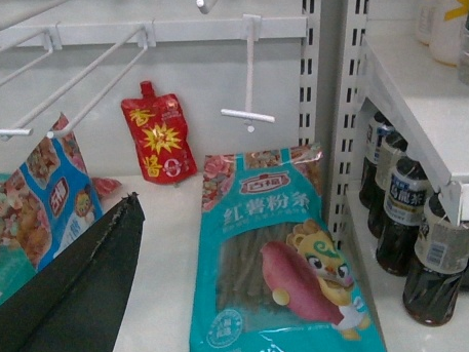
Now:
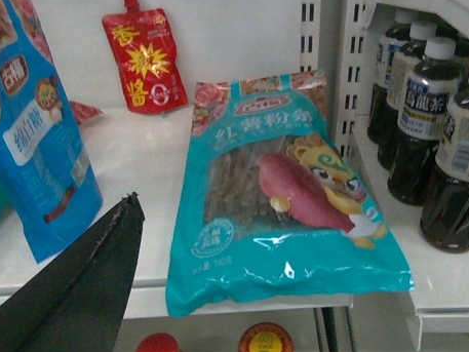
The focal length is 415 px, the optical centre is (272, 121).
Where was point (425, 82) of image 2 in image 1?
[406, 180]
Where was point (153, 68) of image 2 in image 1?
[166, 145]
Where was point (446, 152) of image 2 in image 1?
[423, 246]
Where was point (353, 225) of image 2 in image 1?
[342, 316]
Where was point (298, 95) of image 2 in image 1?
[296, 173]
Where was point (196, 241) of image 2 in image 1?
[210, 330]
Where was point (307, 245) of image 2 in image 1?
[303, 338]
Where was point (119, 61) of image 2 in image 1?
[136, 138]
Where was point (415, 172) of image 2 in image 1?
[398, 250]
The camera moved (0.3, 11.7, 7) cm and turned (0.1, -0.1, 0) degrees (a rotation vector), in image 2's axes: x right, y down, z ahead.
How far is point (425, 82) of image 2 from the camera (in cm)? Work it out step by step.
Same point in image 1: (406, 180)
Lens distortion: small
Without the rotation = (406, 180) rotated by (-0.1, 0.1, 0) degrees = (407, 181)
Shift in y = 181 - 82 = 99 px
Pixels from centre = 181 - 121 = 60 px
Depth = (focal length * move down - pixels from centre * move ahead) / shift = (415 * 11.7 - 60 * 7) / 99 = (4855.5 - 420) / 99 = 4435.5 / 99 = 44.8 cm
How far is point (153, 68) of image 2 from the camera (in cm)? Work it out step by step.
Same point in image 1: (166, 145)
Lens distortion: small
Without the rotation = (166, 145) rotated by (-0.1, 0.1, 0) degrees = (167, 146)
Shift in y = 146 - 68 = 78 px
Pixels from centre = 146 - 121 = 25 px
Depth = (focal length * move down - pixels from centre * move ahead) / shift = (415 * 11.7 - 25 * 7) / 78 = (4855.5 - 175) / 78 = 4680.5 / 78 = 60.0 cm
